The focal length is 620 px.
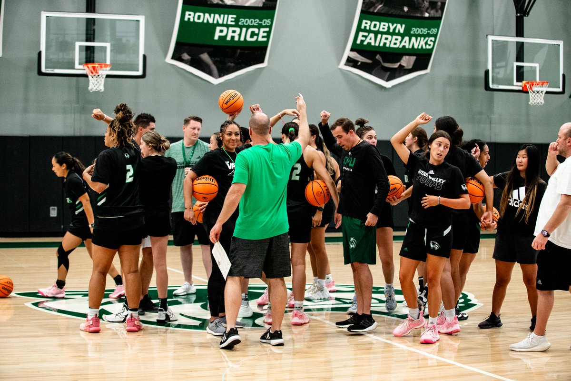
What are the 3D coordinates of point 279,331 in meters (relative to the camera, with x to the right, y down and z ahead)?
(-0.05, 1.24, 5.41)

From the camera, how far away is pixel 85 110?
46.9 ft

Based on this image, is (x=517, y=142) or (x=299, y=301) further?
(x=517, y=142)

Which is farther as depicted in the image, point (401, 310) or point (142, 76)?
point (142, 76)

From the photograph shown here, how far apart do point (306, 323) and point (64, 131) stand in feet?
32.7

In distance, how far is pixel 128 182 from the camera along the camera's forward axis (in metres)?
5.75

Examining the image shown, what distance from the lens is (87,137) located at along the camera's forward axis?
14.1 metres

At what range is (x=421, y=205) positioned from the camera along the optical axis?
5.56 meters

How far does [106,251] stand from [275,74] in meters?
10.3

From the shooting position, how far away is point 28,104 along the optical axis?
14.0 meters

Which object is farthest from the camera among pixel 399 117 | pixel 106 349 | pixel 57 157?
pixel 399 117

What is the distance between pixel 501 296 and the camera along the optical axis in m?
6.12

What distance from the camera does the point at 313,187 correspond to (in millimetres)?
6203

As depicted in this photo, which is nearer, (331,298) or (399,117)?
(331,298)

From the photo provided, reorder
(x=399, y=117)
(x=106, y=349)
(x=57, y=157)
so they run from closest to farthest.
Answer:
(x=106, y=349), (x=57, y=157), (x=399, y=117)

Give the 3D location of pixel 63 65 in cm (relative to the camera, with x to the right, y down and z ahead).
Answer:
(-471, -266, 1305)

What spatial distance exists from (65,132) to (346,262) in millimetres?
10099

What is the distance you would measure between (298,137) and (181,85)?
9.64 m

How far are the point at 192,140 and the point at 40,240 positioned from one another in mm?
7697

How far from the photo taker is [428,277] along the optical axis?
5496 mm

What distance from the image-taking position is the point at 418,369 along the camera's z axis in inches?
184

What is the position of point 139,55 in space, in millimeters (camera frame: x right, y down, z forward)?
(-3136, -2891, 13250)

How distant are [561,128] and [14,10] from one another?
1265 cm
